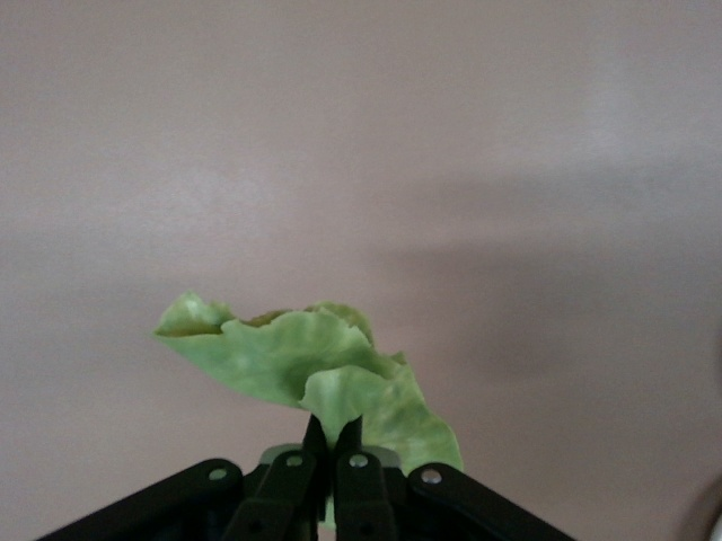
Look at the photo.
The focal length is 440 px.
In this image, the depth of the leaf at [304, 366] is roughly 13.2 cm.
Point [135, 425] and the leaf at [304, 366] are 33.0 cm apart.
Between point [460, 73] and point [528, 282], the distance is 17.3 cm.
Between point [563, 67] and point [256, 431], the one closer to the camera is point [563, 67].
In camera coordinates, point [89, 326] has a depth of 37.0 cm.
